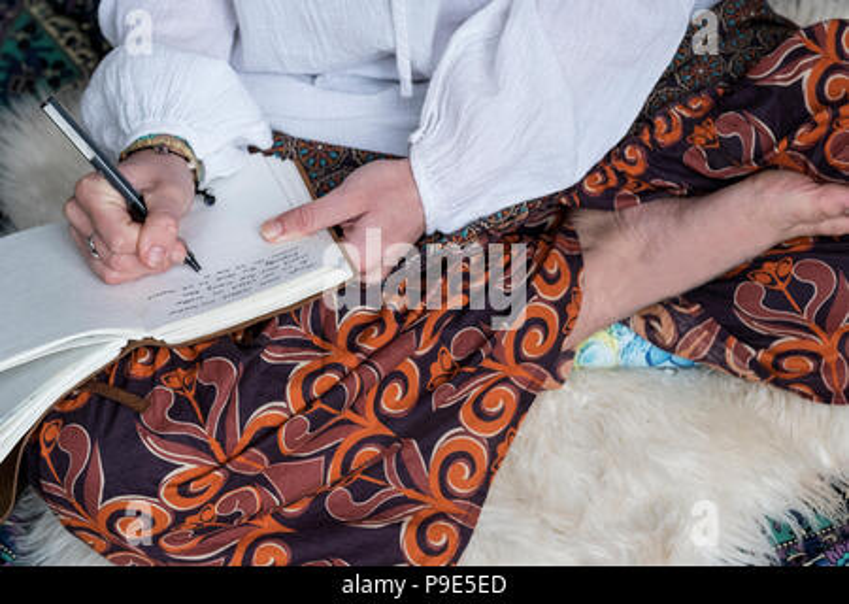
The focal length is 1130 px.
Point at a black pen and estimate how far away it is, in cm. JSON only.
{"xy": [102, 165], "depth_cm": 65.4}
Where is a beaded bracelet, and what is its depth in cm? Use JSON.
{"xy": [172, 150], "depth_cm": 71.8}
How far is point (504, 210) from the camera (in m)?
0.74
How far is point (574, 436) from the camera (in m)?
0.78
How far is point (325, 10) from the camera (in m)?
0.73
